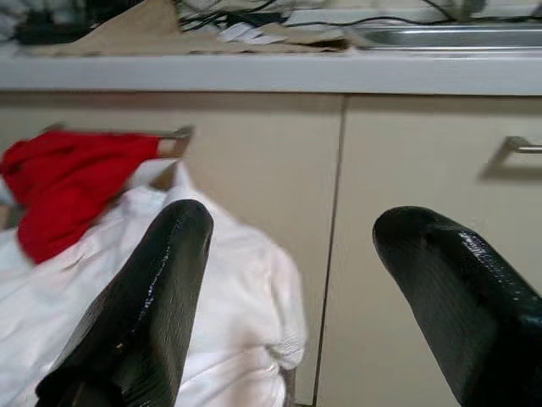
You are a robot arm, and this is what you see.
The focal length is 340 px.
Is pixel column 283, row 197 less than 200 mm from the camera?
No.
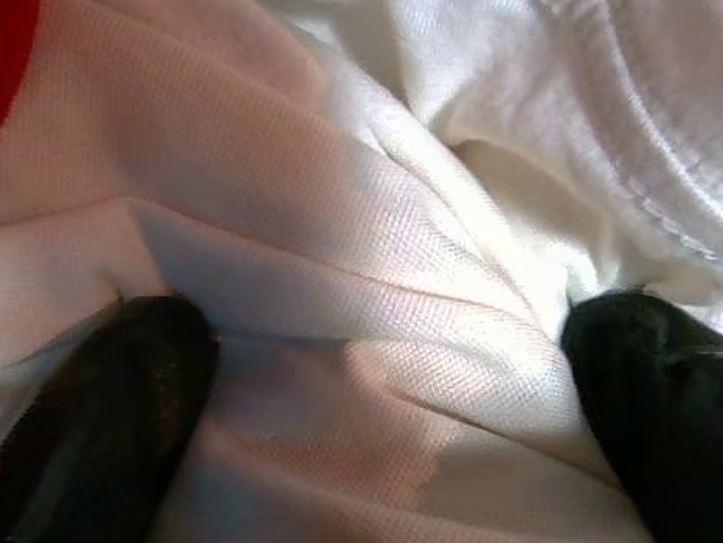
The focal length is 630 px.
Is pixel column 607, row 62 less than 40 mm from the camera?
No.
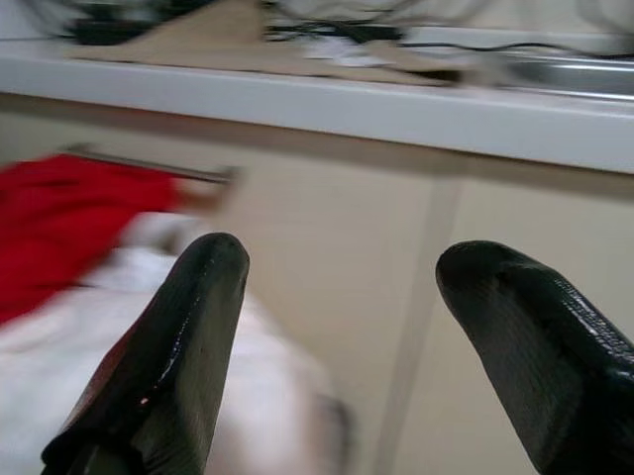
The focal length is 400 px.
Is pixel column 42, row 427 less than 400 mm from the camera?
Yes.
